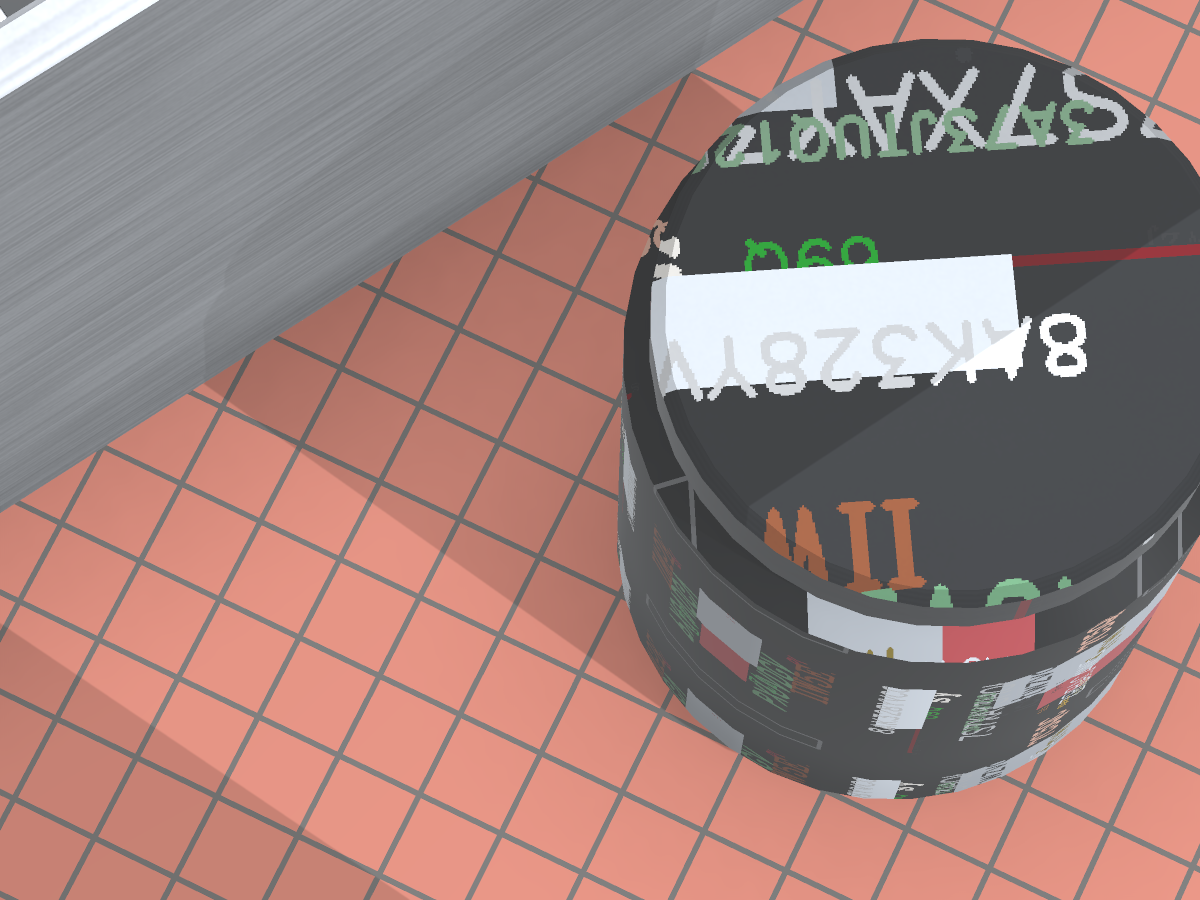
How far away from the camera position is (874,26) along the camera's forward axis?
2.354 feet

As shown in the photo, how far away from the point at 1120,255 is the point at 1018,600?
51mm

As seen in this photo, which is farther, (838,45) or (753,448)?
(838,45)

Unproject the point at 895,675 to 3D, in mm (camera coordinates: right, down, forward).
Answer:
(42, 32, 586)

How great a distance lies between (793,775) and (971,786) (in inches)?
1.16

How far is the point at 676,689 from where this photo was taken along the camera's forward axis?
2.212 ft

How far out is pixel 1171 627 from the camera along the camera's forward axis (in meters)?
0.689

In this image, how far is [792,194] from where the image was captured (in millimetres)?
574

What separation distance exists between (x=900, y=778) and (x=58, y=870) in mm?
139

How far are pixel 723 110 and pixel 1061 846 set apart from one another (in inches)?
5.49

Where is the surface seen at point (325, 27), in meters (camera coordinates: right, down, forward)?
(-0.036, -0.056, 0.547)

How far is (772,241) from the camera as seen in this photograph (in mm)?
572

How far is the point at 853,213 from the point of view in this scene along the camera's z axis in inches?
22.56

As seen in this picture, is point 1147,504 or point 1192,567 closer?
point 1147,504

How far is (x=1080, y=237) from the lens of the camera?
57.2cm

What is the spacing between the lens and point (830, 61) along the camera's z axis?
1.906ft

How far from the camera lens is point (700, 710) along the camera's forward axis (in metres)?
0.669

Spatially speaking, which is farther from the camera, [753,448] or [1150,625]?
[1150,625]

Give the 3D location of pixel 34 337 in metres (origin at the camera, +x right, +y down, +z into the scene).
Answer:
(-0.082, -0.016, 0.600)

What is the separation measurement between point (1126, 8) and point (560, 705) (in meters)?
0.158

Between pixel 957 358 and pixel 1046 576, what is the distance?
33mm
